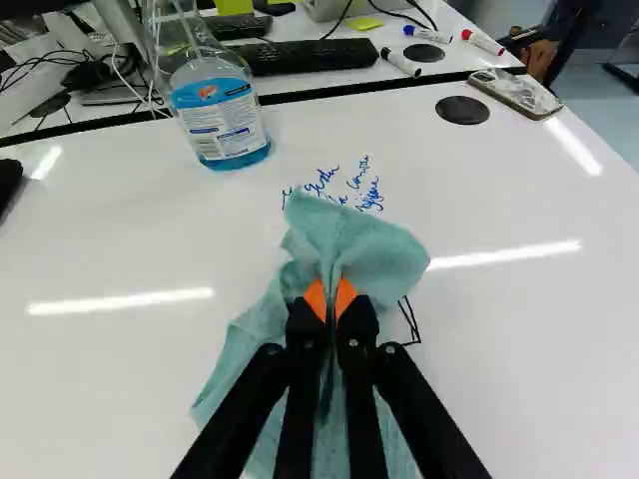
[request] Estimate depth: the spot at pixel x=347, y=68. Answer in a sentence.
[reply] I'd say 49.9 cm.
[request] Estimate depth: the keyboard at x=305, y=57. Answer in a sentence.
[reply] I'd say 48.6 cm.
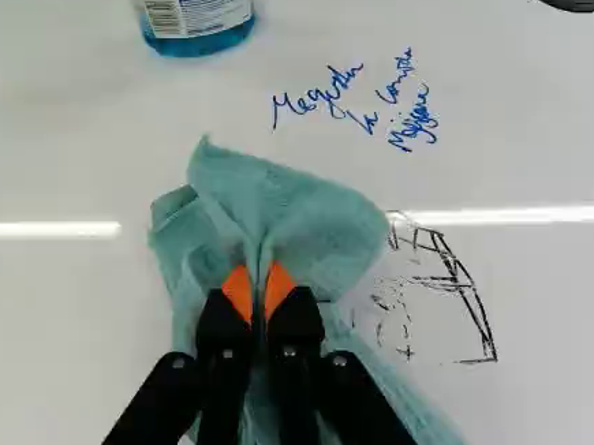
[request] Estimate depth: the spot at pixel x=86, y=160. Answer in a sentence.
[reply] I'd say 25.2 cm.
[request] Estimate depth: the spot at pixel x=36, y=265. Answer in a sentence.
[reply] I'd say 21.4 cm.
